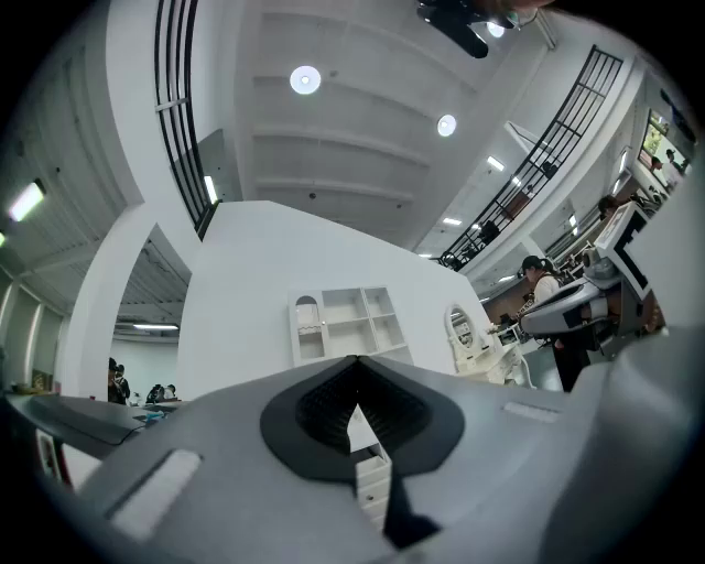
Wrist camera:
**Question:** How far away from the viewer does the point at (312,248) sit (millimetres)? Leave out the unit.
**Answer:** 1974

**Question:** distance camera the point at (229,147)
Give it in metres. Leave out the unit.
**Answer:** 2.196

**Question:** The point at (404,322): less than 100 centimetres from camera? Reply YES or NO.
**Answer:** NO

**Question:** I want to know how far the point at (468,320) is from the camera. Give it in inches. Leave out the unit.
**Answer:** 79.4

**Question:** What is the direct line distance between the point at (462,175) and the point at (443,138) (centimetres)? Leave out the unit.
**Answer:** 120.0

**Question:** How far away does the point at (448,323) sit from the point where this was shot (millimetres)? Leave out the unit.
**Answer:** 1870

